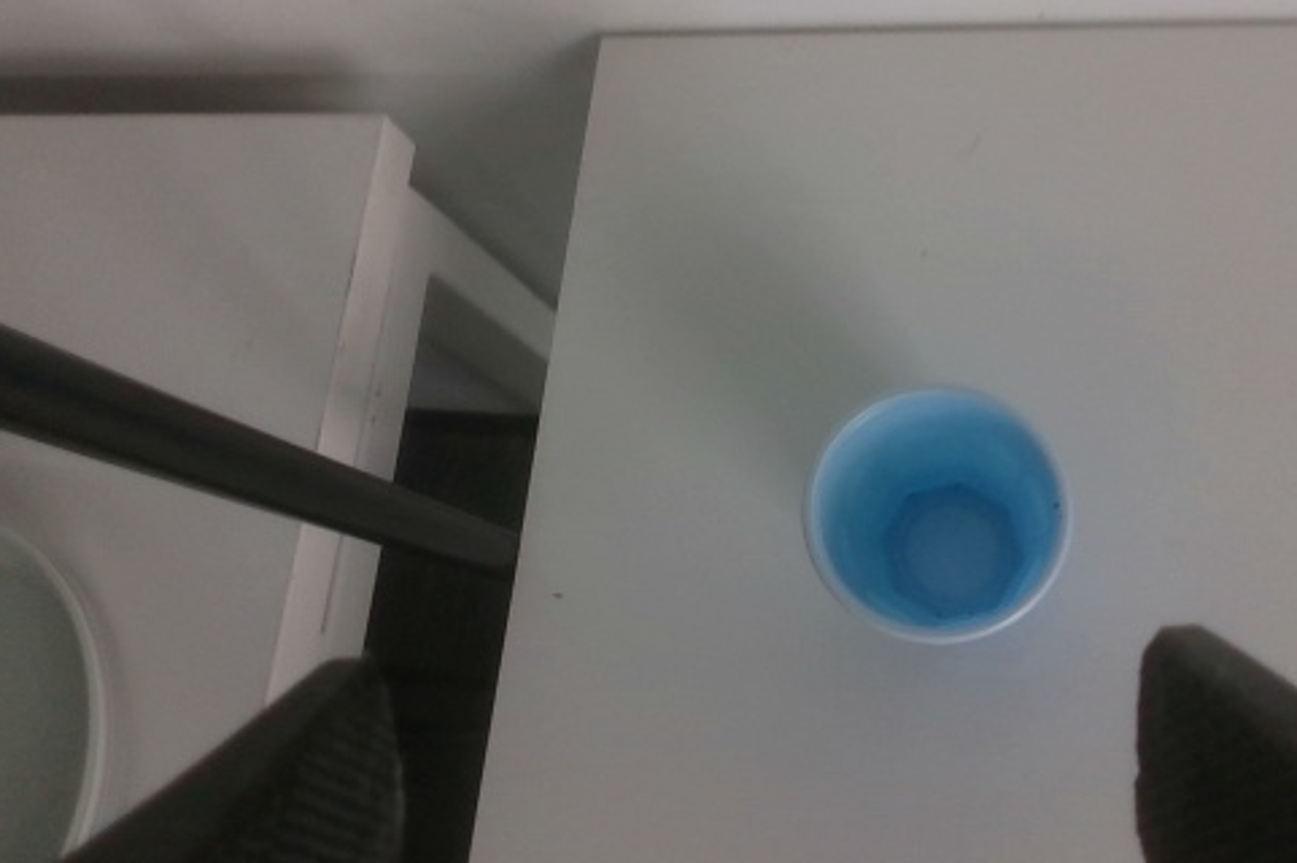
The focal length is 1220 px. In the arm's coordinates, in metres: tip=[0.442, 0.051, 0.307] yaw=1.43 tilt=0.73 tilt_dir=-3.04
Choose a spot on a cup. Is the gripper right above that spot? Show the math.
Cup: pixel (937, 516)
Going straight down, the gripper lands at: (969, 784)
Error right in the picture ≈ -0.002 m
Error up in the picture ≈ 0.085 m
Picture right, in the arm's axes = (cos(yaw), sin(yaw)) = (cos(1.43), sin(1.43)) = (0.140, 0.990)
Picture up, in the arm's axes = (-sin(yaw), cos(yaw)) = (-0.990, 0.140)
Move = error right * picture right + error up * picture up = -0.002 * (0.140, 0.990) + 0.085 * (-0.990, 0.140) = (-0.084, 0.010) m
New position = tip + move = (0.442, 0.051) + (-0.084, 0.010) = (0.358, 0.061) m
Distance to move = sqrt((-0.084)^2 + 0.010^2) = 0.085 m
Lined up (within 0.02 m)? 0.085 >= 0.02, so no
